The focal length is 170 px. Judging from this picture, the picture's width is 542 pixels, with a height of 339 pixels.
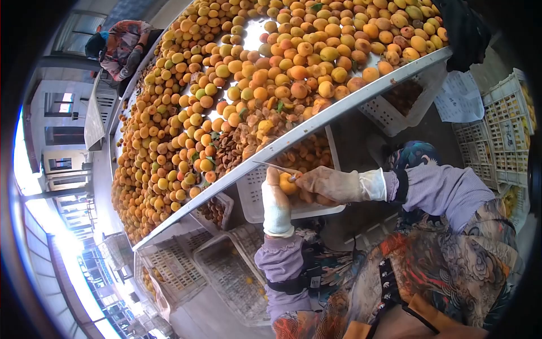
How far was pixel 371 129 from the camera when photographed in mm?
672

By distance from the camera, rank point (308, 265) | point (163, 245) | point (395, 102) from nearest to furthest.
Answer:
1. point (308, 265)
2. point (395, 102)
3. point (163, 245)

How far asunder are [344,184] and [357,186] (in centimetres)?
2.3

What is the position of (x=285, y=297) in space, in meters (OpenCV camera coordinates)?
(0.013, 0.245, 0.279)

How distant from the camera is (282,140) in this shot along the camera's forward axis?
1.169ft

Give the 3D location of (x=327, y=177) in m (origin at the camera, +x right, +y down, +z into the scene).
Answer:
(0.081, 0.006, 0.278)

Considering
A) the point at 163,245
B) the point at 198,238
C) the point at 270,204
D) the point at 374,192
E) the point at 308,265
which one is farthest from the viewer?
the point at 198,238

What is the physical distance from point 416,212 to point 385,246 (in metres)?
0.11

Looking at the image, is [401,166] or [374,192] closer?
[374,192]

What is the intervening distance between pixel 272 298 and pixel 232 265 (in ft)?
2.41

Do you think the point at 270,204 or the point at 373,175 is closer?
the point at 373,175

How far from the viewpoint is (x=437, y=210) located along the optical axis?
0.20m

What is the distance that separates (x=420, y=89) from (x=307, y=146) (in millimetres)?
637

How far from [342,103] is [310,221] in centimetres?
47.1

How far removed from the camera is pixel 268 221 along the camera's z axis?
30.9cm

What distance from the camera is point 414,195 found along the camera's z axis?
0.721 ft

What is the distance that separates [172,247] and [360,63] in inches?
45.62

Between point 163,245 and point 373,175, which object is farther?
point 163,245

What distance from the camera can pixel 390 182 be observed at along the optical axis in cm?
24.1

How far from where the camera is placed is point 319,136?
706 mm

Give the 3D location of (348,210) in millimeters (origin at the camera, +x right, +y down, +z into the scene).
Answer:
(322, 168, 738)

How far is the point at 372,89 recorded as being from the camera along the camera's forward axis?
27.8 cm

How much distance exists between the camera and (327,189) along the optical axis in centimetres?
27.0
